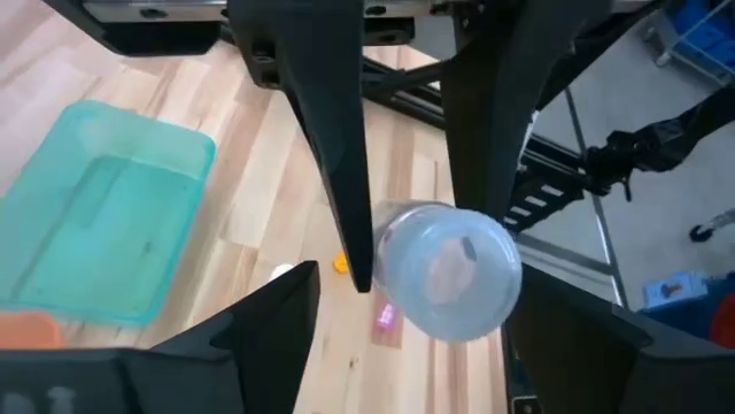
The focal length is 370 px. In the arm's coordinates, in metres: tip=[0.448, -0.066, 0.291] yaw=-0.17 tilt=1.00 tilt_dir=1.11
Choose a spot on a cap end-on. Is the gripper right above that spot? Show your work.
Cap end-on: at (447, 270)
Going straight down, the gripper lands at: (405, 275)
Error right in the picture: about -0.001 m
Error up in the picture: about -0.008 m
Picture right, in the arm's axes = (cos(yaw), sin(yaw)) = (cos(-0.17), sin(-0.17)) = (0.986, -0.169)
Picture up, in the arm's axes = (-sin(yaw), cos(yaw)) = (0.169, 0.986)
Move = error right * picture right + error up * picture up = -0.001 * (0.986, -0.169) + (-0.008) * (0.169, 0.986) = (-0.002, -0.008) m
Goal = tip + move = (0.448, -0.066) + (-0.002, -0.008) = (0.446, -0.074) m
Distance to move = sqrt((-0.002)^2 + (-0.008)^2) = 0.008 m
Lined up (within 0.02 m)? 0.008 < 0.02, so yes
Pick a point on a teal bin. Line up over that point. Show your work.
Teal bin: at (103, 230)
Going straight down, the gripper lands at: (405, 275)
Error right in the picture: about -0.162 m
Error up in the picture: about 0.135 m
Picture right, in the arm's axes = (cos(yaw), sin(yaw)) = (cos(-0.17), sin(-0.17)) = (0.986, -0.169)
Picture up, in the arm's axes = (-sin(yaw), cos(yaw)) = (0.169, 0.986)
Move = error right * picture right + error up * picture up = -0.162 * (0.986, -0.169) + 0.135 * (0.169, 0.986) = (-0.137, 0.160) m
Goal = tip + move = (0.448, -0.066) + (-0.137, 0.160) = (0.311, 0.094) m
Distance to move = sqrt((-0.137)^2 + 0.160^2) = 0.211 m
Lined up before the move (within 0.02 m)? 0.211 >= 0.02, so no
